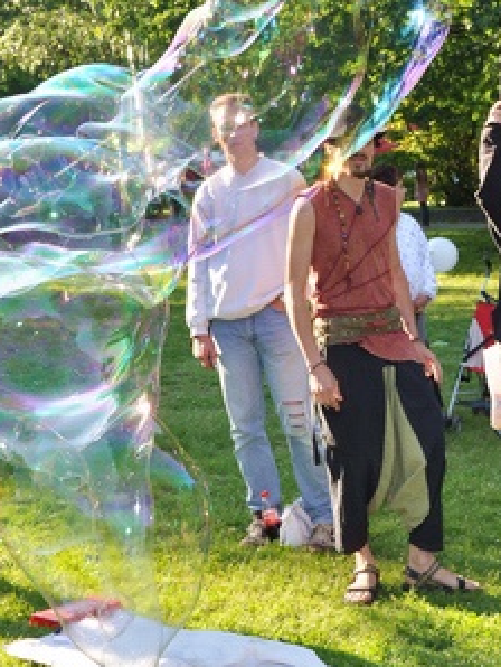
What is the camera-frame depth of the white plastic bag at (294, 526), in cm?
564.1
